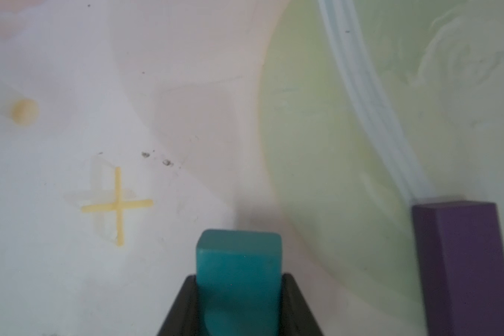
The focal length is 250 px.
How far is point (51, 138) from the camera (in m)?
0.12
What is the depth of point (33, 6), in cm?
13.0
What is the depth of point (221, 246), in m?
0.09
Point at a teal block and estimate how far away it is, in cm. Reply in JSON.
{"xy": [238, 279], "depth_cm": 8.3}
